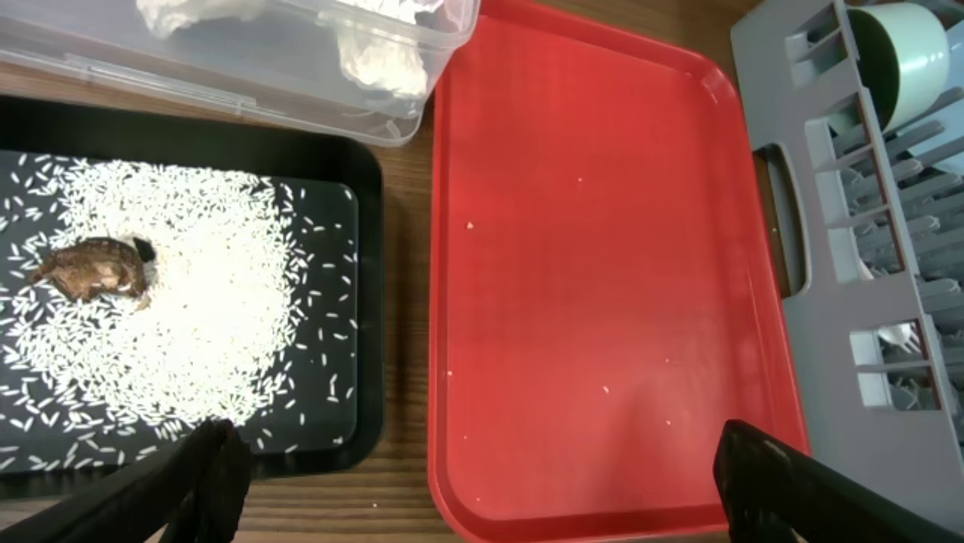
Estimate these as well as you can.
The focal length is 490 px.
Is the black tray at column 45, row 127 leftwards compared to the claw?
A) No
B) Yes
B) Yes
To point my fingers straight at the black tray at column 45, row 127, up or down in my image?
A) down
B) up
B) up
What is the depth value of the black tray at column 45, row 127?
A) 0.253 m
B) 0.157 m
A) 0.253 m
